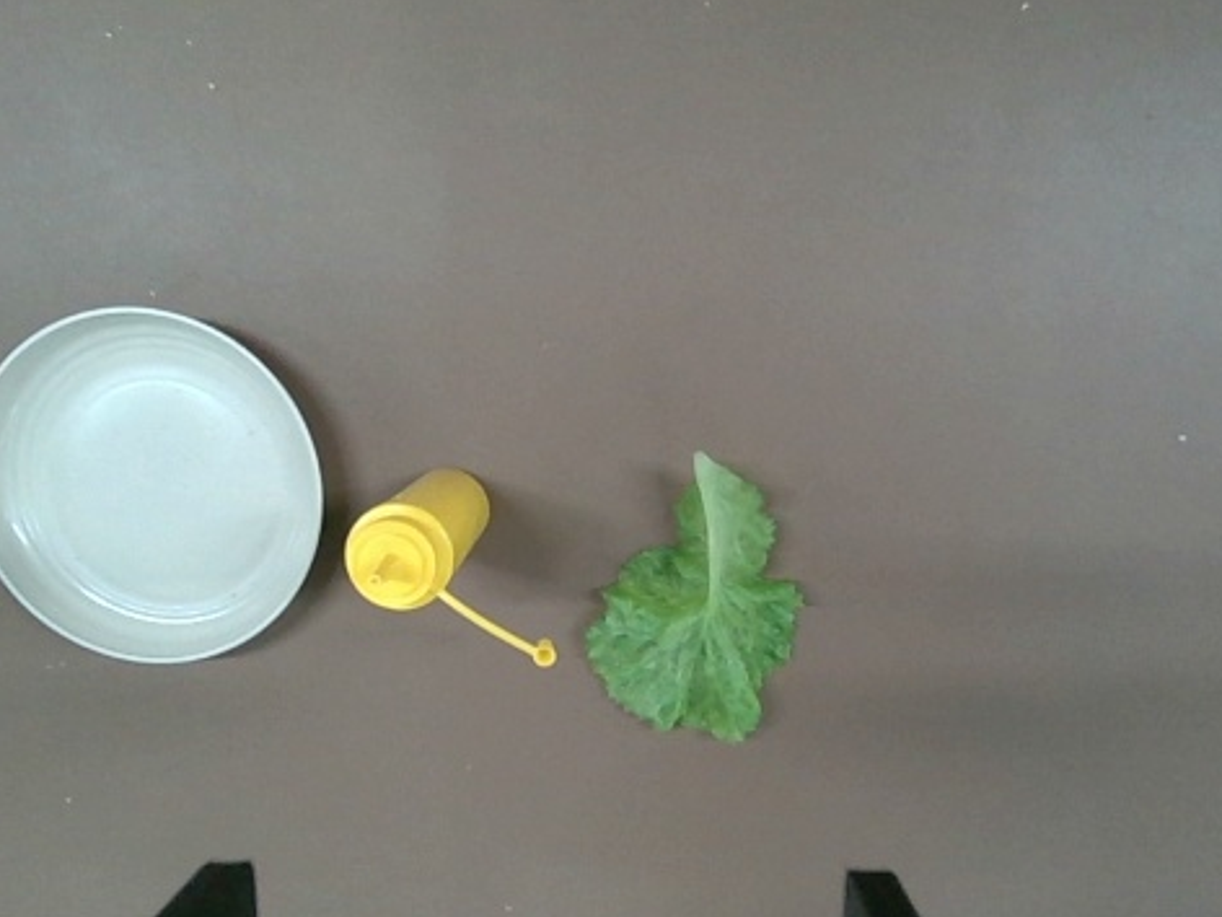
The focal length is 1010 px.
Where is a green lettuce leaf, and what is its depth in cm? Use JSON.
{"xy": [684, 646], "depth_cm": 57.2}
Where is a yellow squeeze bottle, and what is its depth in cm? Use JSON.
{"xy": [407, 547], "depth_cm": 42.5}
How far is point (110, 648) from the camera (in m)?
0.570
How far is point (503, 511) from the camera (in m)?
0.576
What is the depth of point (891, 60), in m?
0.527
